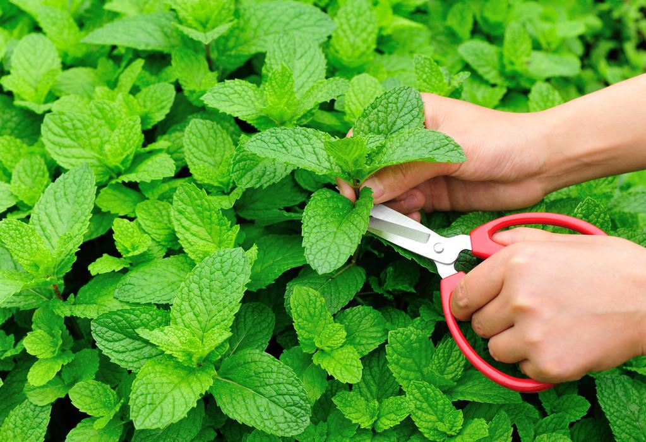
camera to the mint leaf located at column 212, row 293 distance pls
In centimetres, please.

50.4 centimeters

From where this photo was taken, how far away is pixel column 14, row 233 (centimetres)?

52.9 centimeters

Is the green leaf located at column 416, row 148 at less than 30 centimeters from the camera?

no

